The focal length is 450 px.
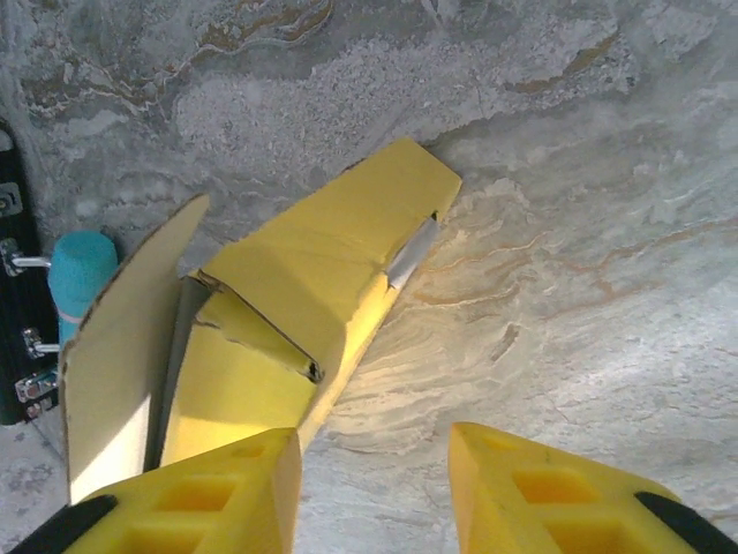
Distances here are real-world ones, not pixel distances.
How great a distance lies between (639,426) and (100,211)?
1.215 ft

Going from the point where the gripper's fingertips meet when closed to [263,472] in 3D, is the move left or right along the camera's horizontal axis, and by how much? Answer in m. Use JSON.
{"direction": "left", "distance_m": 0.018}

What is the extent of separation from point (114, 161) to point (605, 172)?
0.987 feet

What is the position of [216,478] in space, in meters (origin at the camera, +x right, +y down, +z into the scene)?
(-0.025, 0.032, 0.071)

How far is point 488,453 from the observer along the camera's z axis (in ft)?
0.253

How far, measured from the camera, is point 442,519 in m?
0.285

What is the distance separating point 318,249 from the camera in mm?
119

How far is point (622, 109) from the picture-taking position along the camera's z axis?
0.157 meters

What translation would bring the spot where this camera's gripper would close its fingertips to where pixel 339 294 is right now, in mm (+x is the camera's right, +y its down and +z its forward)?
(-9, -31, 17)

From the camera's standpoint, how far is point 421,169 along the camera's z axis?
18.0cm

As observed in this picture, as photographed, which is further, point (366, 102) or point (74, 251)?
point (74, 251)

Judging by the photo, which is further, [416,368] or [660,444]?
[416,368]

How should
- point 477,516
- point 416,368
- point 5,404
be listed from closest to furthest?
point 477,516 < point 416,368 < point 5,404

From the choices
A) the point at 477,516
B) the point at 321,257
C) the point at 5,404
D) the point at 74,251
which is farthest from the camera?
the point at 5,404

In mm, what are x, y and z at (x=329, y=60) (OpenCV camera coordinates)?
(-19, -98, 203)

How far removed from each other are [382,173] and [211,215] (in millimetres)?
155

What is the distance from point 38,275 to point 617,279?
1.499ft

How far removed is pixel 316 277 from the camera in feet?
0.366

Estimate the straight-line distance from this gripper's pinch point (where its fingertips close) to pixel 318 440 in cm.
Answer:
23.7

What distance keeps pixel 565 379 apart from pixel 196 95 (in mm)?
242

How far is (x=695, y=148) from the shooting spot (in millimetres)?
151

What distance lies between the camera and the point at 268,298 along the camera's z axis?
0.101 metres

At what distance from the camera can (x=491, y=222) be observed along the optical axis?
0.195 metres

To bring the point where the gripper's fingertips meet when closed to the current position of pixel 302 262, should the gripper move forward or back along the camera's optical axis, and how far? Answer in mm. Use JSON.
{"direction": "forward", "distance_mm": 20}

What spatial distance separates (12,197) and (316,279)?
0.377 metres

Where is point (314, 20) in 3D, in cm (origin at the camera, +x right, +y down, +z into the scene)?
(-2.5, -11.5, 19.9)

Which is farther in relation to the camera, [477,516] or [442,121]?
[442,121]
